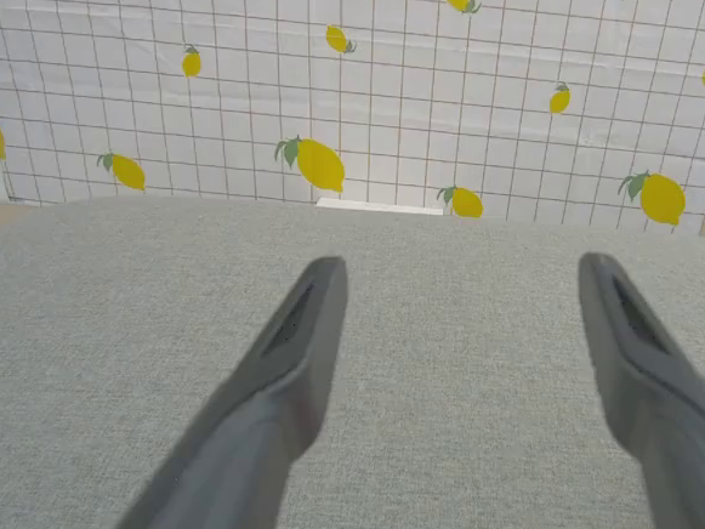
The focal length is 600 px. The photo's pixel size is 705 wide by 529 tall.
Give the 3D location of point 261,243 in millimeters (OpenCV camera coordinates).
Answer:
(-65, -17, 448)

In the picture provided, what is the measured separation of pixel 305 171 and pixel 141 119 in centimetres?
28.9

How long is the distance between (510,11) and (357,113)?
0.292 metres

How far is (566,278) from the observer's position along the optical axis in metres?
0.397

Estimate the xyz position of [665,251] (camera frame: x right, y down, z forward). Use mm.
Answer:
(251, -10, 446)

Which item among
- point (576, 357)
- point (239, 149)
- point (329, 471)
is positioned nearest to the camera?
point (329, 471)

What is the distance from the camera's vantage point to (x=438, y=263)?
41.6cm

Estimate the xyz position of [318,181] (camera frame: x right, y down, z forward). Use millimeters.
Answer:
(-58, -149, 1053)

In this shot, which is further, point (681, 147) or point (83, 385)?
point (681, 147)

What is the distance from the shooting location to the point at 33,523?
253 millimetres

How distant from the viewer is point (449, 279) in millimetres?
396

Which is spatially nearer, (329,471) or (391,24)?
(329,471)

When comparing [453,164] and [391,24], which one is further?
[453,164]

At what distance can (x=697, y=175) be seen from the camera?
3.022ft

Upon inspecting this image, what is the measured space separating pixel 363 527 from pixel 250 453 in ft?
0.605

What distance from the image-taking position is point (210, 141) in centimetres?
105.1

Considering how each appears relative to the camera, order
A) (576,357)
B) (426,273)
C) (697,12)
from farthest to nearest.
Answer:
(697,12) → (426,273) → (576,357)

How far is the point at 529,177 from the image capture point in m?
0.978

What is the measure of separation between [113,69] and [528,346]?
0.920 meters

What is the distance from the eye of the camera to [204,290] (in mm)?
389

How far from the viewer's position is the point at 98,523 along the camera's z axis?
0.251 m

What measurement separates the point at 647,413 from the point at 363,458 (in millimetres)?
207
